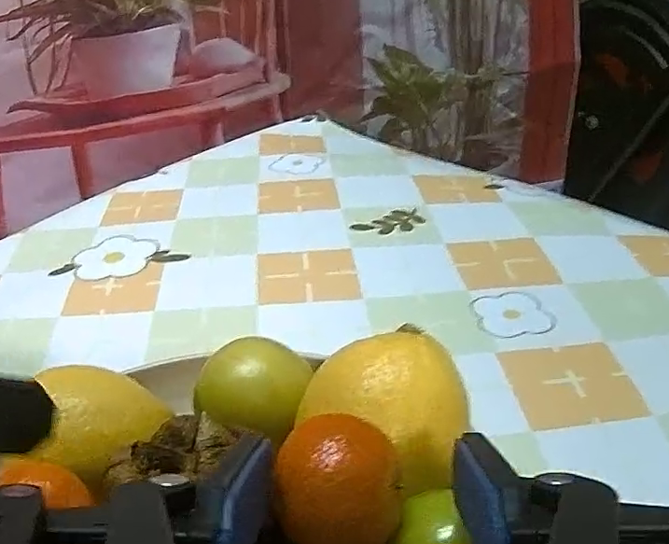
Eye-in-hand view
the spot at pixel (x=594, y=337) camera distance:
0.32m.
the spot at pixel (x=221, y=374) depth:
0.24m.
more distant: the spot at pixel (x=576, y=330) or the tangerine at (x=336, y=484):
The spot at pixel (x=576, y=330).
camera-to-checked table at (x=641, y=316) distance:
0.33m.
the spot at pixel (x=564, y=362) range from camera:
0.31m.
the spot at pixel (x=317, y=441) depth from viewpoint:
0.16m.
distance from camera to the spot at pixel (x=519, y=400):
0.29m.
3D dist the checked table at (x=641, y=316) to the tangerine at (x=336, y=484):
0.24m.
